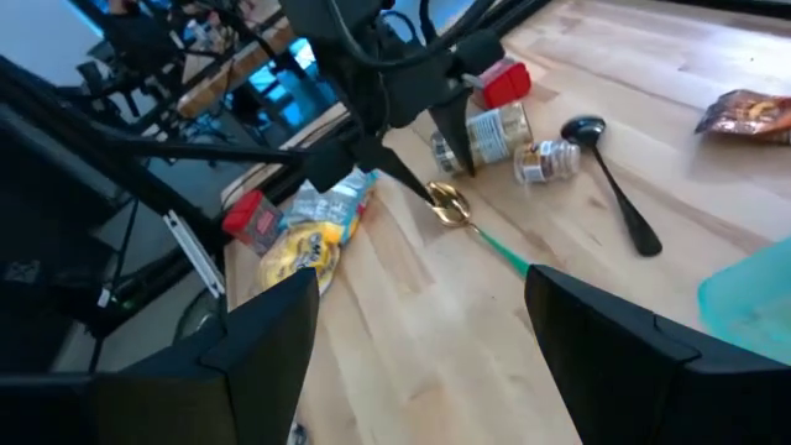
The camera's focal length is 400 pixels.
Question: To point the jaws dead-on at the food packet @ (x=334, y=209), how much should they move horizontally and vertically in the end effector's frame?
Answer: Left 8.9 cm, down 11.8 cm

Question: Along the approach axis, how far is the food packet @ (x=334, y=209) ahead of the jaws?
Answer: 40.4 cm

